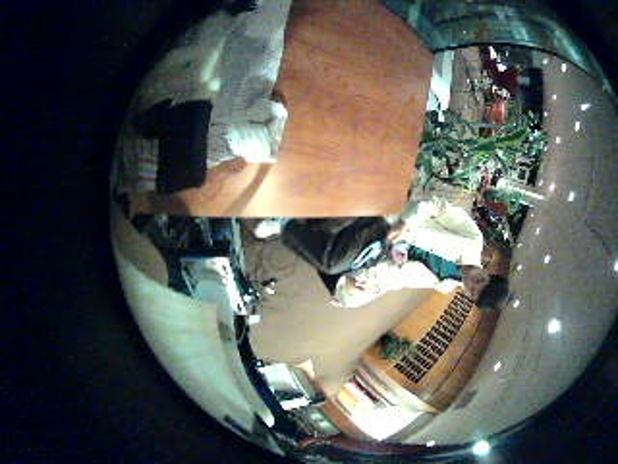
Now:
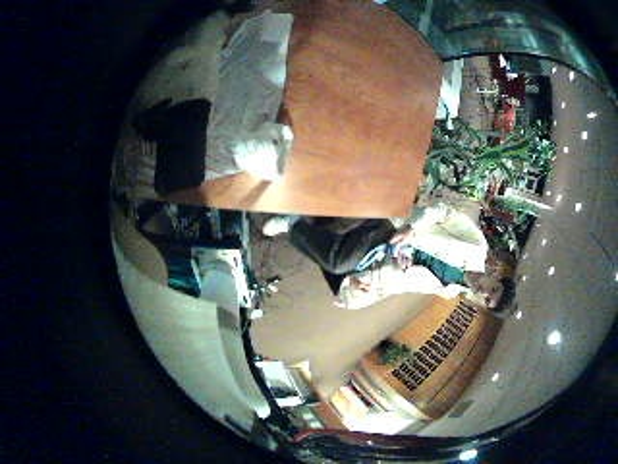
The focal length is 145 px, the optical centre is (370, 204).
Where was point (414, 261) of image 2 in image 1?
[409, 257]
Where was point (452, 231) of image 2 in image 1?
[447, 224]
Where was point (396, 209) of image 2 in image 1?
[388, 205]
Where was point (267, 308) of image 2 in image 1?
[265, 310]
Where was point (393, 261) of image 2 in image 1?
[388, 258]
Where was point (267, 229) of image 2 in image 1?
[259, 231]
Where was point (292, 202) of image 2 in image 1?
[280, 203]
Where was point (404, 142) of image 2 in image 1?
[394, 135]
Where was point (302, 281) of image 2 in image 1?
[298, 281]
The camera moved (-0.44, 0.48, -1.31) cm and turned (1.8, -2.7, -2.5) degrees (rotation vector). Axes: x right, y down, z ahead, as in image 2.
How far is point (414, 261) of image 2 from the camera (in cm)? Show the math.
Same point in image 1: (409, 257)
Lens distortion: small
Corrected for the turn = (409, 257) rotated by (-1.8, 2.7, 2.5) degrees = (414, 265)
Parallax in y = 265 − 261 = 4 px, too small to triangulate
Depth by eye ≈ 79.6 cm
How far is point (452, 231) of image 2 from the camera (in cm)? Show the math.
Same point in image 1: (447, 224)
Lens distortion: too large to triangulate
Depth by eye ≈ 75.1 cm
